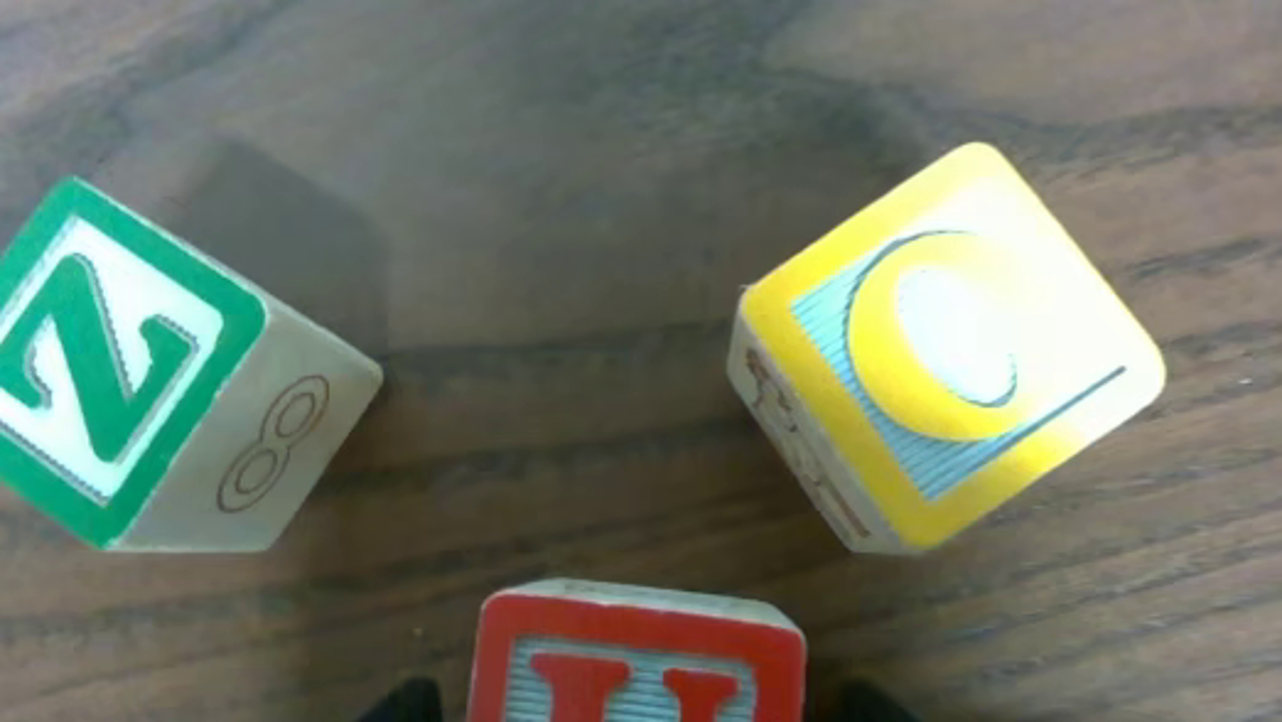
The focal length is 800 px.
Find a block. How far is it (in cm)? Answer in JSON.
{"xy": [151, 396], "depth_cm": 7.9}
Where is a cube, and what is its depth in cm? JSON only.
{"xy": [637, 683], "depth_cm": 7.8}
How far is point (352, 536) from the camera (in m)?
0.106
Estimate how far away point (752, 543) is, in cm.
10.2
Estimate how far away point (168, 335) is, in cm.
8.0
